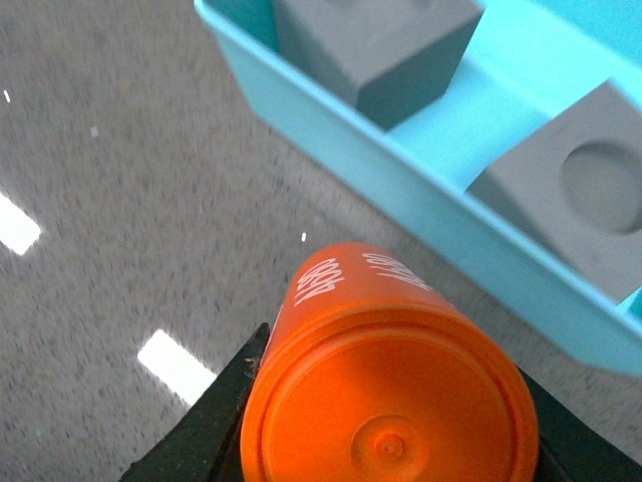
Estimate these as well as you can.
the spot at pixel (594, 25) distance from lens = 30.1 centimeters
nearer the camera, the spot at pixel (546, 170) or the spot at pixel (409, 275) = The spot at pixel (409, 275)
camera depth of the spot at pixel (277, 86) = 21.2 centimeters
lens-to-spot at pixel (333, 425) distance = 6.2 centimeters
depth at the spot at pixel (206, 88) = 30.4 centimeters
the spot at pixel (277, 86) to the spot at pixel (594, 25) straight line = 26.1 centimeters
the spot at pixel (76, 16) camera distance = 32.2 centimeters
